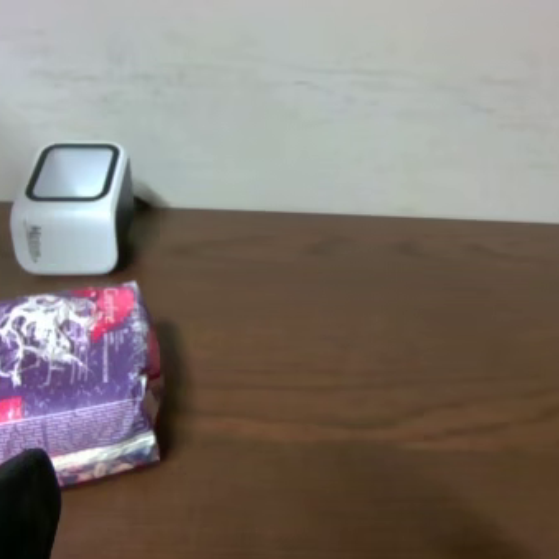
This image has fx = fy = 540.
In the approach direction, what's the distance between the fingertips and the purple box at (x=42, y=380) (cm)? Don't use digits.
sixteen centimetres
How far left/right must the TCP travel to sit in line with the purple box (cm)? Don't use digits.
left by fourteen centimetres
